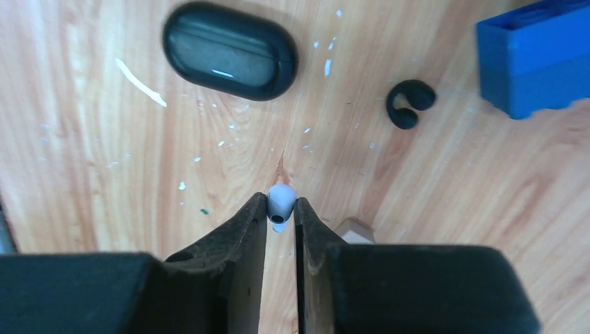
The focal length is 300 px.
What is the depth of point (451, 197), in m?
0.20
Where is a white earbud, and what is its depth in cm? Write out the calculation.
Location: (281, 196)
Edges: (273, 222), (285, 184)
Apparent size = √((285 − 273)² + (222 − 184)²) = 40 px
True size ≈ 1.9 cm
Distance = focal length × true size ÷ apparent size = 300 × 1.9 ÷ 40 = 14.2 cm
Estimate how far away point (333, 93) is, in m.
0.17
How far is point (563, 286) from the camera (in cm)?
23.0
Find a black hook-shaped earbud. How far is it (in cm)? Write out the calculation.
Location: (419, 93)
Edges: (392, 121), (424, 83)
Apparent size = √((424 − 392)² + (121 − 83)²) = 50 px
True size ≈ 2.5 cm
Distance = focal length × true size ÷ apparent size = 300 × 2.5 ÷ 50 = 15.0 cm
